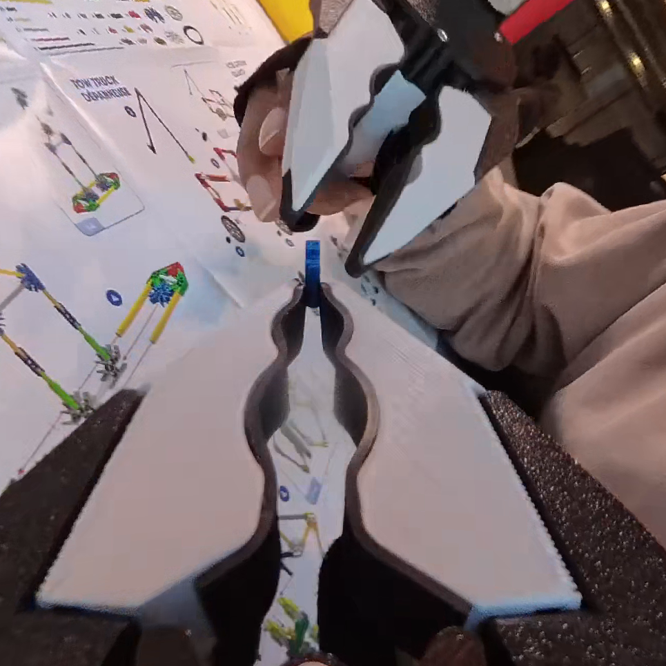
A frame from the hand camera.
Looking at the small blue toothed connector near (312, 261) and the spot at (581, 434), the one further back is the spot at (581, 434).
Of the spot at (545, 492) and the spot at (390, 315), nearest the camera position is the spot at (545, 492).
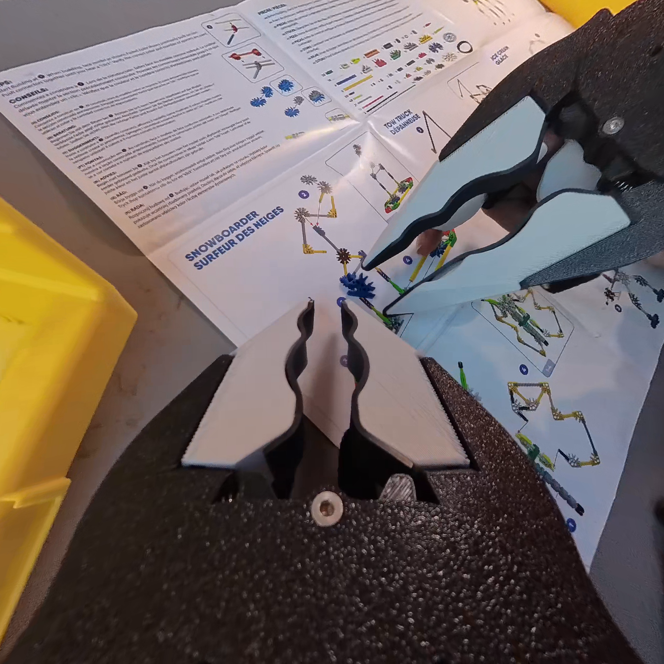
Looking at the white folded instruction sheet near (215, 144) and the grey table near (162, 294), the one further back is the white folded instruction sheet.
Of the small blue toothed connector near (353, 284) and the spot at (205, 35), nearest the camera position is the small blue toothed connector near (353, 284).
